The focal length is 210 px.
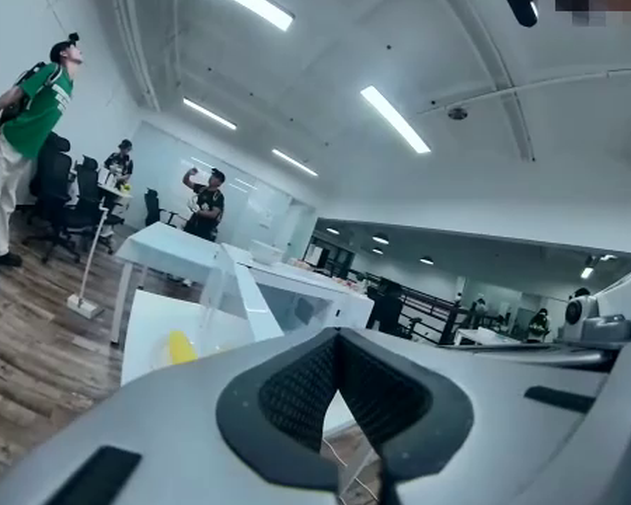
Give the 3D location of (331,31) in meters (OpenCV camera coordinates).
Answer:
(0.137, -2.769, 1.828)

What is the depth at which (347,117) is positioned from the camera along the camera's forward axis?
3560 mm

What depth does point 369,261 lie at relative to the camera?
5.72 metres

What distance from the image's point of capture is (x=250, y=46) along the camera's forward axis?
2491mm

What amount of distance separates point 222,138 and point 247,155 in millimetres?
771

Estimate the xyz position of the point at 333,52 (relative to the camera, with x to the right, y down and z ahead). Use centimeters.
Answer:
(18.6, -276.8, 218.2)

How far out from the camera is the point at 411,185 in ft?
12.27

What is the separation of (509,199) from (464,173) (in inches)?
35.63

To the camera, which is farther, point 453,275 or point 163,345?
point 453,275

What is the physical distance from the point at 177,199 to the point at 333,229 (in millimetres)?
3985

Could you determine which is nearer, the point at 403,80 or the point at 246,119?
the point at 403,80

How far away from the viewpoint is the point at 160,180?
4136mm

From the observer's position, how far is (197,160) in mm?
4481

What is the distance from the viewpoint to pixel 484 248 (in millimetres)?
4021

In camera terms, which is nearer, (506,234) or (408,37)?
(408,37)

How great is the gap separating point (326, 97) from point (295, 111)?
1071 mm

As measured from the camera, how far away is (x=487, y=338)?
2248mm
